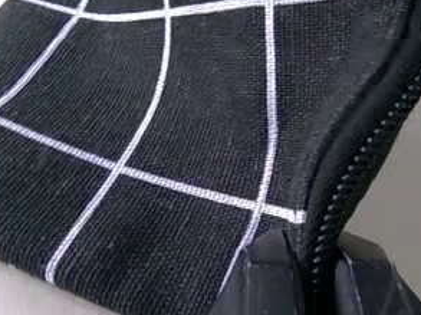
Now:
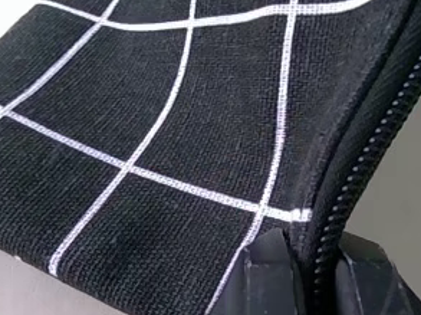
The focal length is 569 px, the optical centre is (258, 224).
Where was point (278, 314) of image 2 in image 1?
on the gripper
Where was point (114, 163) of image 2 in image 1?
moved
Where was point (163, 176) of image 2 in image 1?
moved
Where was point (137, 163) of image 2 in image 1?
moved
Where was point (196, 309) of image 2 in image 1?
on the gripper
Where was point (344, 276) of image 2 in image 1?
on the gripper
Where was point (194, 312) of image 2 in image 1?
on the gripper
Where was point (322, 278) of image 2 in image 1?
on the gripper
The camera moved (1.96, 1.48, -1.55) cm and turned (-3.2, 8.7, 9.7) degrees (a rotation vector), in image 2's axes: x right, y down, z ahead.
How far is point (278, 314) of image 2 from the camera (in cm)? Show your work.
Match in image 1: it moves with the camera, so can't triangulate
Depth by eye ≈ 6.9 cm
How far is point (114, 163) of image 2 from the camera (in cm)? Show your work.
Match in image 1: it moved, so can't triangulate
Depth by eye ≈ 13.7 cm
